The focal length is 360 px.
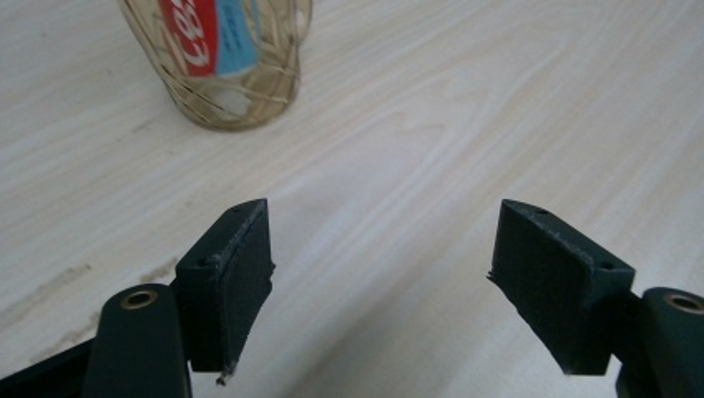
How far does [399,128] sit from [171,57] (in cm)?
11.4

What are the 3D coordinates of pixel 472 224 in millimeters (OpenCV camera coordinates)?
(56, 12, 169)

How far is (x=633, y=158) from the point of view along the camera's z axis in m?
0.191

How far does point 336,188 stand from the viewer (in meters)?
0.177

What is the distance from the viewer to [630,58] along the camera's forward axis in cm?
23.3

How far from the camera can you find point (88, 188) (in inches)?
6.80

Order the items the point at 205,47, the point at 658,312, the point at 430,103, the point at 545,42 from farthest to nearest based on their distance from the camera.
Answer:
1. the point at 545,42
2. the point at 430,103
3. the point at 205,47
4. the point at 658,312

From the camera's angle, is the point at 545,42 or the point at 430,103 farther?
the point at 545,42

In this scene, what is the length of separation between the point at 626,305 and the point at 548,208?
11.7cm

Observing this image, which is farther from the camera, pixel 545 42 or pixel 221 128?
pixel 545 42

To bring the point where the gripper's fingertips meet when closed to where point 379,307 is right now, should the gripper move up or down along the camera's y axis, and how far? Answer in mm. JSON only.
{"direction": "down", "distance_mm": 37}

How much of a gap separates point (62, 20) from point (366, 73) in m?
0.206

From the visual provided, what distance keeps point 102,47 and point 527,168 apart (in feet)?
0.863

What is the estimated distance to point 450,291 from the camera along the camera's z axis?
15.3 cm

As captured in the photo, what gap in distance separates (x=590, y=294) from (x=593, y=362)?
0.60 inches

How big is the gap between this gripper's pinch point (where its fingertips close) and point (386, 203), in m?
0.060

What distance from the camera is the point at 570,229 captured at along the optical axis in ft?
0.266

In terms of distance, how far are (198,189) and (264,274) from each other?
0.099 metres

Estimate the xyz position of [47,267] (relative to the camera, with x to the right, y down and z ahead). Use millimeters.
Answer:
(-130, 29, 153)

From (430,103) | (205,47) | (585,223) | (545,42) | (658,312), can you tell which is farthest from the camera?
(545,42)

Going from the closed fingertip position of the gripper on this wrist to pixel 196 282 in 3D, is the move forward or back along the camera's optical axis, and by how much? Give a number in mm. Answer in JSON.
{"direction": "back", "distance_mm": 46}

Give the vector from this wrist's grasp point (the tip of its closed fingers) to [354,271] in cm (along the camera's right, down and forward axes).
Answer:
(-0.9, 2.4, 4.3)

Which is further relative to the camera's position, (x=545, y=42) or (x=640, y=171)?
(x=545, y=42)

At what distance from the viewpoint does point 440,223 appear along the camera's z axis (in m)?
0.169

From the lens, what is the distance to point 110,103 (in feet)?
0.658

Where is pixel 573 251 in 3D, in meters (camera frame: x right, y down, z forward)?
(0.045, 0.011, 0.073)

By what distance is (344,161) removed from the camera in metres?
0.185
